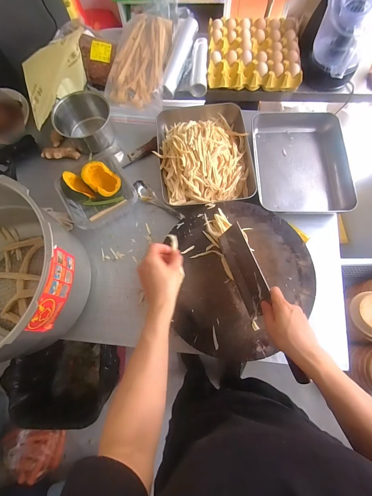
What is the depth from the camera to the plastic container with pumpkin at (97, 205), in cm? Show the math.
Edges: (64, 207), (125, 177)
Actual size parallel to the image plane ≈ 17.2 cm
Apparent size = sqrt((125 - 64)^2 + (207 - 177)^2) = 68 px
Focal length ≈ 240 px
Depth = focal length * actual size / apparent size = 240 * 17.2 / 68 = 60.7 cm
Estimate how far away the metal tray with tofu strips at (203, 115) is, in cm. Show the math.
Edges: (158, 152), (251, 152)
Actual size parallel to the image plane ≈ 24.6 cm
Apparent size = 251 - 158 = 93 px
Depth = focal length * actual size / apparent size = 240 * 24.6 / 93 = 63.5 cm
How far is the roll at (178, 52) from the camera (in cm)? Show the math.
Edges: (191, 17), (164, 98)
Actual size parallel to the image plane ≈ 27.9 cm
Apparent size = sqrt((191 - 164)^2 + (98 - 17)^2) = 85 px
Depth = focal length * actual size / apparent size = 240 * 27.9 / 85 = 78.8 cm
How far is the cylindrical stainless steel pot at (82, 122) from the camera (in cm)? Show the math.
Edges: (85, 89), (86, 155)
Actual size parallel to the image plane ≈ 18.1 cm
Apparent size = sqrt((86 - 85)^2 + (155 - 89)^2) = 66 px
Depth = focal length * actual size / apparent size = 240 * 18.1 / 66 = 65.8 cm
